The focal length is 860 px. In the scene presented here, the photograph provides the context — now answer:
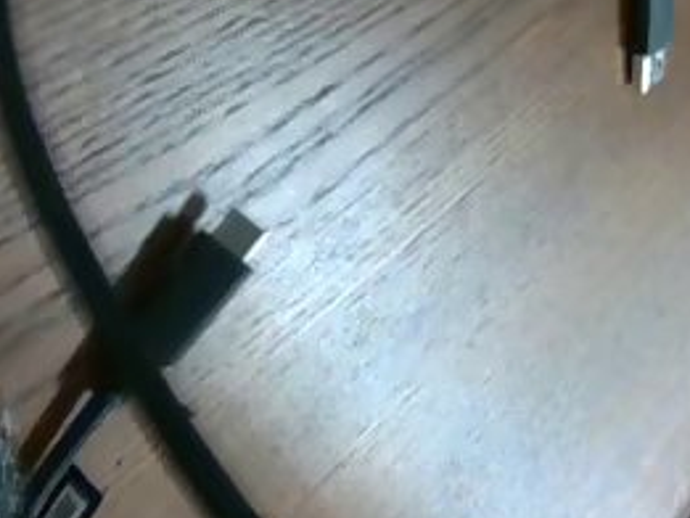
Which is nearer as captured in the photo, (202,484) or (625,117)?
(202,484)

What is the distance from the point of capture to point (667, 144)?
11.11 inches

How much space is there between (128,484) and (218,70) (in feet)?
0.27

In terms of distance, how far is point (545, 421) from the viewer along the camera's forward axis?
288 mm

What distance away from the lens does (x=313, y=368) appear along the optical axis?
201 millimetres

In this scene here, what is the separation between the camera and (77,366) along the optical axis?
159mm

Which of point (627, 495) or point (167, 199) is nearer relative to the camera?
point (167, 199)

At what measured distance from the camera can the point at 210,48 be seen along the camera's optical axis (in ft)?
0.50

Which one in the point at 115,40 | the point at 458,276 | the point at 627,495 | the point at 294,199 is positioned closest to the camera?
the point at 115,40

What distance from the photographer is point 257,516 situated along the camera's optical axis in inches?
8.11

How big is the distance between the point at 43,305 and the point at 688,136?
0.748 feet

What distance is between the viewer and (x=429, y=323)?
0.23m

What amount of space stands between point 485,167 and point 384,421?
7.0 centimetres

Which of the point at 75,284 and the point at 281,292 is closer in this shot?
the point at 75,284

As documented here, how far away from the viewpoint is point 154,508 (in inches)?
7.23

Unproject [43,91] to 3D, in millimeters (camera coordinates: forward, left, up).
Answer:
(137, 47, 27)

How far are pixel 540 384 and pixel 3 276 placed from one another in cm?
18.2

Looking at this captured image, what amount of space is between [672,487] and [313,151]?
11.67 inches

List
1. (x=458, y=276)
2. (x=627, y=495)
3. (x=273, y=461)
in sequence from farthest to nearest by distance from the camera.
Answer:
(x=627, y=495) → (x=458, y=276) → (x=273, y=461)

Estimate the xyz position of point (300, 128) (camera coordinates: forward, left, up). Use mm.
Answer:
(174, 9, 27)

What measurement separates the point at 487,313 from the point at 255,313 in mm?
84

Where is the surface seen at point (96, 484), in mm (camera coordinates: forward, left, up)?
(171, 46, -42)

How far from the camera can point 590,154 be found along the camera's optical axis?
251 mm
